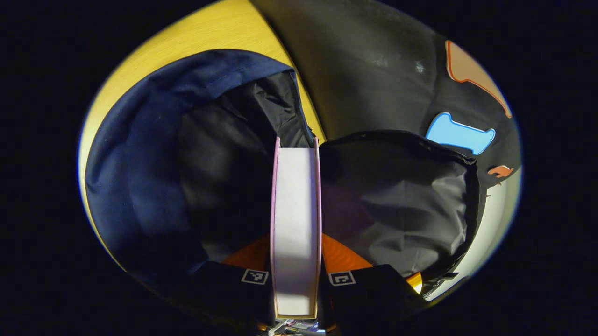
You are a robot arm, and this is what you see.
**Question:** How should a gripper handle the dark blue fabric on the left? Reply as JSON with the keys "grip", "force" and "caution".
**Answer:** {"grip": "pinch a fold of the fabric", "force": "light to moderate", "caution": "lift slowly so it does not snag or drag nearby items"}

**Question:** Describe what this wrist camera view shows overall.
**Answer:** A round fisheye view, black around the edges, shows a pale block-like item with thin pinkish sides standing upright between two orange gripper fingers. Behind it are dark blue fabric and shiny black material. A yellow surface is at the upper left, and some flat colored shapes are on the right.

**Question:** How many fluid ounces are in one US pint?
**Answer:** 16 fluid ounces

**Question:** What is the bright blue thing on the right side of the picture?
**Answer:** It is a flat, light blue shape with a pale outline and curved edges.

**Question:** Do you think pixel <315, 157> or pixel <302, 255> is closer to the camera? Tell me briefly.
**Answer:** The closer one is pixel <302, 255>.

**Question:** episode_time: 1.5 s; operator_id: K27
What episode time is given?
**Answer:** 1.5 s

